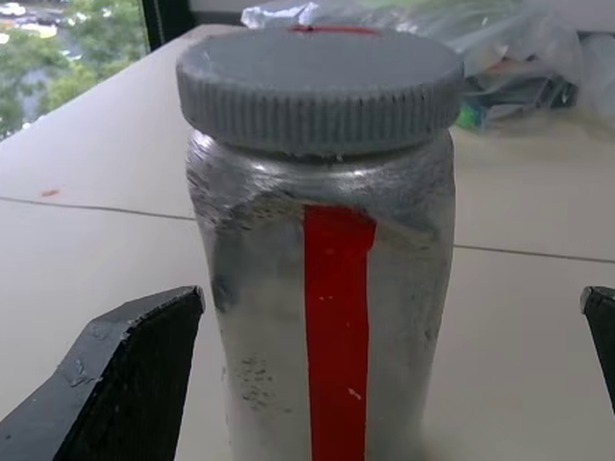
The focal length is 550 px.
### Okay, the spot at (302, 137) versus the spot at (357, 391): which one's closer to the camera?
the spot at (302, 137)

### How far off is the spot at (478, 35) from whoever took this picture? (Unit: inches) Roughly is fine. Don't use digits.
fourteen inches

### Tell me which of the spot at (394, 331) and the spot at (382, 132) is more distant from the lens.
the spot at (394, 331)

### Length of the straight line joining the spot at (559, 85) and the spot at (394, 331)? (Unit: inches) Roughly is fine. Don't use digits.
thirteen inches

